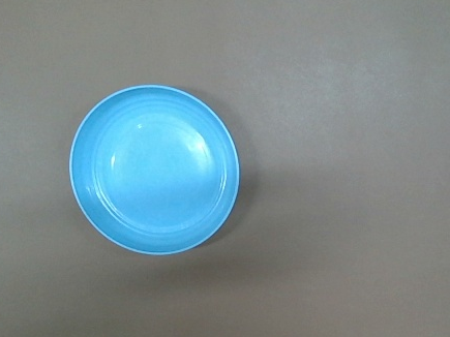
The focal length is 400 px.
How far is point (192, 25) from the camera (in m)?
0.458
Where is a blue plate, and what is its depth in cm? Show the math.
Pixel: (156, 171)
Opposite edges: (70, 169), (238, 169)
Span in pixels = 238 - 70 = 168 px
Actual span ≈ 19.6 cm
Depth = focal length × actual span / span in pixels = 400 × 19.6 / 168 = 46.7 cm
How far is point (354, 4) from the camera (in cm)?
45.4
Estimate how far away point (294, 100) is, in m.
0.473
